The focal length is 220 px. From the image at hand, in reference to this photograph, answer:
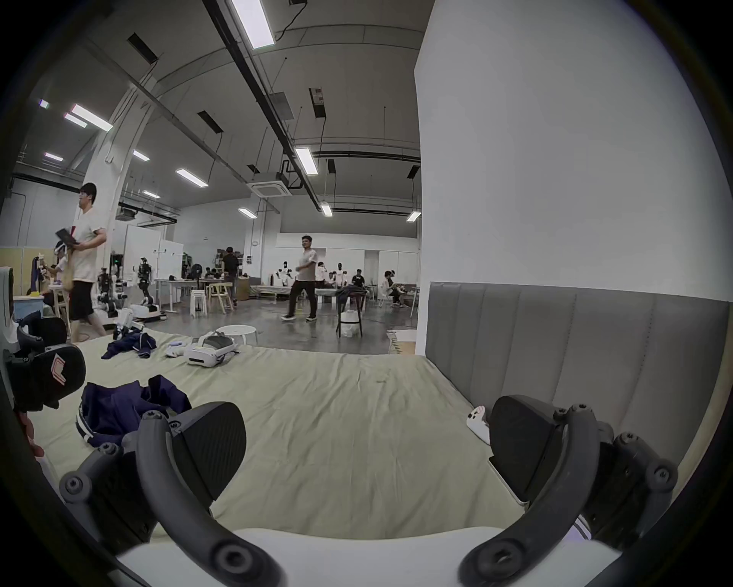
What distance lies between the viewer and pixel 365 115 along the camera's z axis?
4452mm

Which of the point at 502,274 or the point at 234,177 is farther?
the point at 234,177

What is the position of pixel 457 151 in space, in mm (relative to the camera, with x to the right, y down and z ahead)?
(440, -686, 841)

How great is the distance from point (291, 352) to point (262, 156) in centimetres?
731.9

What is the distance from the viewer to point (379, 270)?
7388 mm

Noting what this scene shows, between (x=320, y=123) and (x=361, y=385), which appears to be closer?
(x=361, y=385)

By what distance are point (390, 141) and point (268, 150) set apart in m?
3.815

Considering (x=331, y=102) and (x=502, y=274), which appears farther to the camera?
(x=331, y=102)

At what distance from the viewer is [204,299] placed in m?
3.757

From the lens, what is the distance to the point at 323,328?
12.557 feet

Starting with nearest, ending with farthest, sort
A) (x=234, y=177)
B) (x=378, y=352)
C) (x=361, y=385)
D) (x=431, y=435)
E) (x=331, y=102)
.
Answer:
(x=431, y=435), (x=361, y=385), (x=378, y=352), (x=331, y=102), (x=234, y=177)

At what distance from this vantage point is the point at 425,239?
1429 millimetres

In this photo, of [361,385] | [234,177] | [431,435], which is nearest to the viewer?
[431,435]

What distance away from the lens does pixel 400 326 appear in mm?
4305

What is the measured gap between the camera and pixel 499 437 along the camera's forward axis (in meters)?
0.072

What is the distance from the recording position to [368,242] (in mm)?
7515

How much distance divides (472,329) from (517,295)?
21.9 centimetres

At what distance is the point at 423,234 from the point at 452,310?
0.851m

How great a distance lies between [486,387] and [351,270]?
23.125 ft

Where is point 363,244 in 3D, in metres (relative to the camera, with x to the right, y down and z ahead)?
(-0.111, -1.732, 7.500)

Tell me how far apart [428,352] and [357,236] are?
6899 mm

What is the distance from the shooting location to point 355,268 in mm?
7449

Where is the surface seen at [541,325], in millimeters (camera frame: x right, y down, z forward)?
(356, 63, 347)
